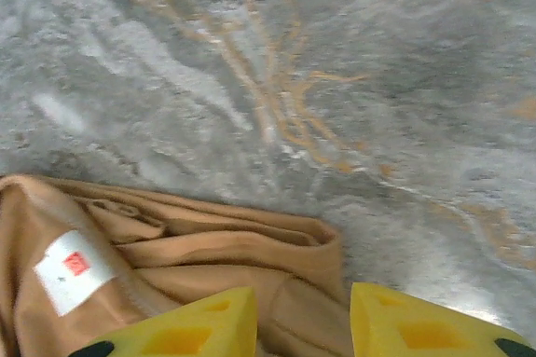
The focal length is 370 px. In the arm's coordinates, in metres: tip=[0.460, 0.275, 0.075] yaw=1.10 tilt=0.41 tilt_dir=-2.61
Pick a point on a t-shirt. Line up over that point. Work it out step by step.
T-shirt: pixel (234, 249)
Where the gripper would land: (348, 225)
Error right in the picture ≈ -0.046 m
Error up in the picture ≈ -0.012 m
Picture right, in the arm's axes = (cos(yaw), sin(yaw)) = (cos(1.10), sin(1.10)) = (0.454, 0.891)
Picture up, in the arm's axes = (-sin(yaw), cos(yaw)) = (-0.891, 0.454)
Move = error right × picture right + error up × picture up = -0.046 × (0.454, 0.891) + (-0.012) × (-0.891, 0.454) = (-0.010, -0.046) m
New position = tip + move = (0.460, 0.275) + (-0.010, -0.046) = (0.450, 0.229) m
Distance to move = √((-0.010)² + (-0.046)²) = 0.047 m
Lined up before the move (within 0.02 m)? 0.047 ≥ 0.02, so no
